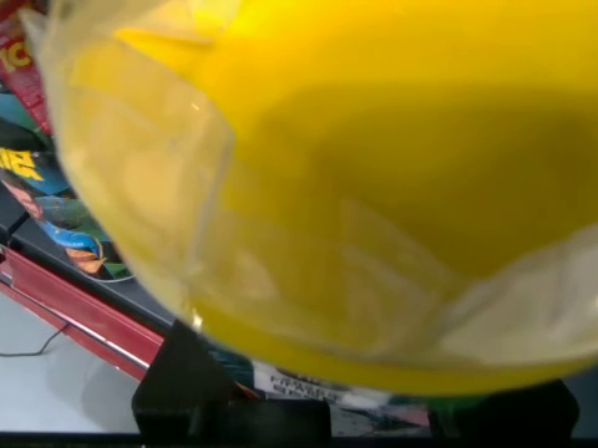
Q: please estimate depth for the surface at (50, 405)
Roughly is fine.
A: ~112cm
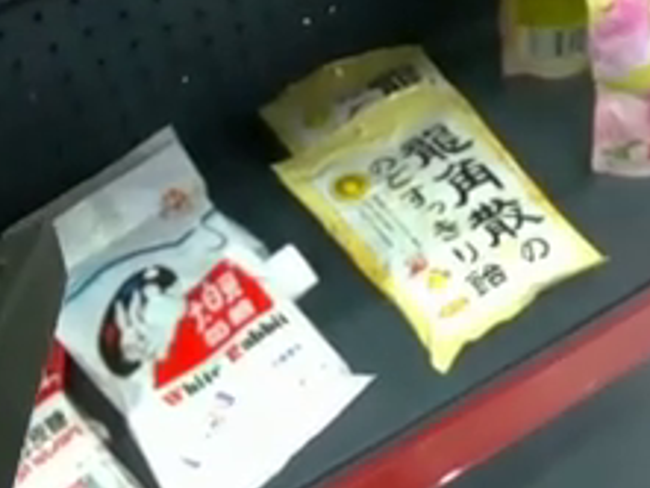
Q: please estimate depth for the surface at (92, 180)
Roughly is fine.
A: ~69cm
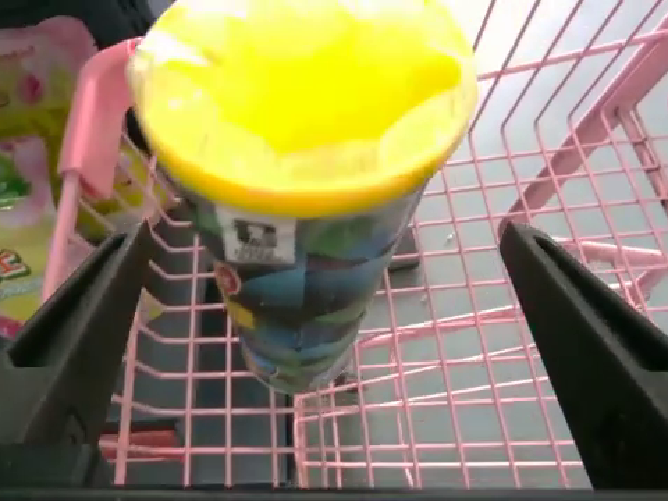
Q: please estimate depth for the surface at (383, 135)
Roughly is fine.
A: ~8cm
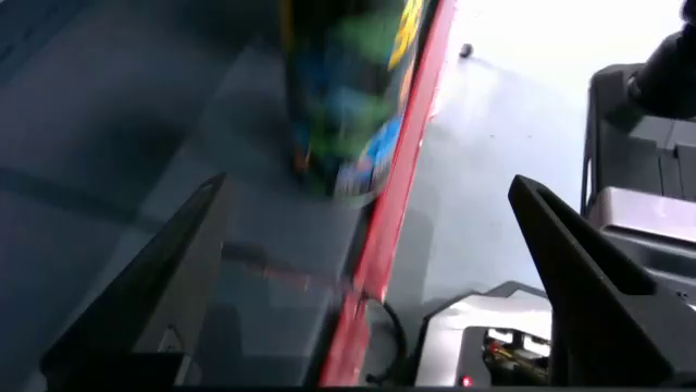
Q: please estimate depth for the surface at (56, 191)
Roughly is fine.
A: ~24cm
